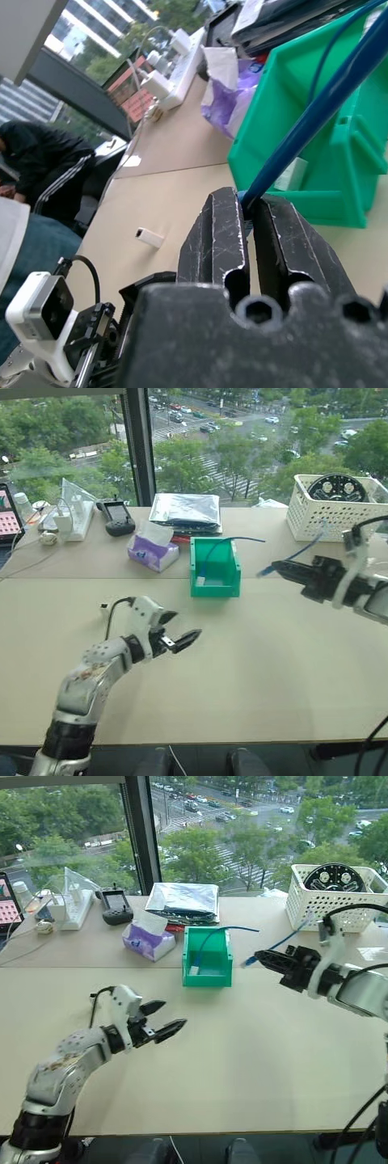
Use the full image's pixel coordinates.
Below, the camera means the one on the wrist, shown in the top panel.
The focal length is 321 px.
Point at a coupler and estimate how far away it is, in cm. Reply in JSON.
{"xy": [149, 236], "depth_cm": 44.0}
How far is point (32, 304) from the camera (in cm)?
24.9
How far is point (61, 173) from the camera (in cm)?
156.4
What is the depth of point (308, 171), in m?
0.31
